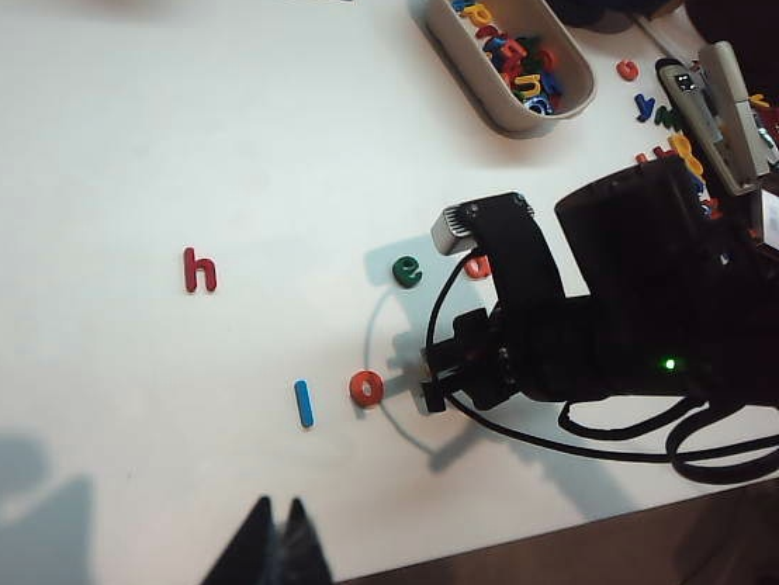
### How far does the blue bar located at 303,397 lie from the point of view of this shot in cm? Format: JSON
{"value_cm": 44.1}

